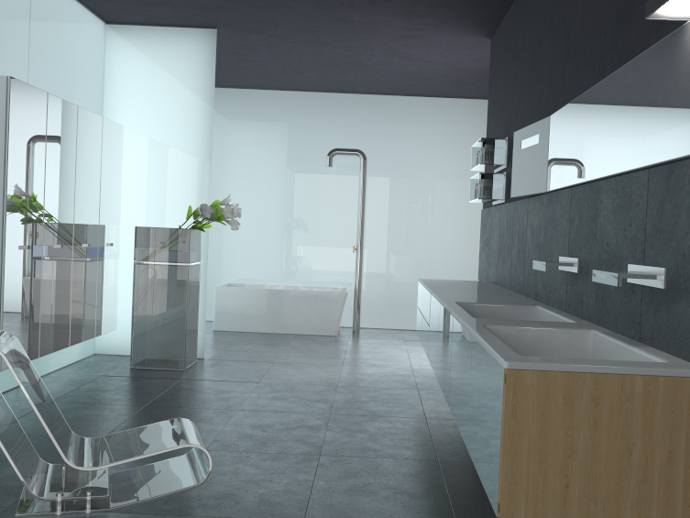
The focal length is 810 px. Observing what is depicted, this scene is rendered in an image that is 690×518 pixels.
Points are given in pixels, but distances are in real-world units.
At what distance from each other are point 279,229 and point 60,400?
656 cm

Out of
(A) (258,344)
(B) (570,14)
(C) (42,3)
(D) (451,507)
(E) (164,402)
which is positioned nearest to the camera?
(D) (451,507)

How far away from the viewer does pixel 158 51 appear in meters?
9.31

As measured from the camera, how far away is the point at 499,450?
9.39 ft

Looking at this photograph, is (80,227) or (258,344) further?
(258,344)

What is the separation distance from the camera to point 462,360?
13.6ft

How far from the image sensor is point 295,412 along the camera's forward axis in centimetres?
683

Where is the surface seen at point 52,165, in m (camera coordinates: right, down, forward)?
(-2.48, -0.79, 7.00)

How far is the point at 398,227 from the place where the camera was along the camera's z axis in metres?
13.1

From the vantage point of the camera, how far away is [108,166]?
8427 millimetres

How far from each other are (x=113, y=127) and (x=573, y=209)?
210 inches

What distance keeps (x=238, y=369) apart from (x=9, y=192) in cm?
338

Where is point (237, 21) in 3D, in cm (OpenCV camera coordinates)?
(-117, -260, 896)

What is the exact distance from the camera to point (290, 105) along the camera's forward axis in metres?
13.1

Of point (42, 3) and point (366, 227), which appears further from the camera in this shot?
point (366, 227)

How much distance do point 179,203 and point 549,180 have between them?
5.04 metres

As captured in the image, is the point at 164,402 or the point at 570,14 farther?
the point at 164,402

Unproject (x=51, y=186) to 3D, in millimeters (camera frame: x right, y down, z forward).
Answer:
(-2490, -615, 6998)

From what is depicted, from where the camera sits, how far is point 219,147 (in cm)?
1317

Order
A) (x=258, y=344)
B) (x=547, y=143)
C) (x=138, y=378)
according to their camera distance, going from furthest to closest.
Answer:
1. (x=258, y=344)
2. (x=138, y=378)
3. (x=547, y=143)

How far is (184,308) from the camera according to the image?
859 centimetres

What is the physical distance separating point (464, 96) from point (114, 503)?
390 inches

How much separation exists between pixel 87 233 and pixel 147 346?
1.42 m
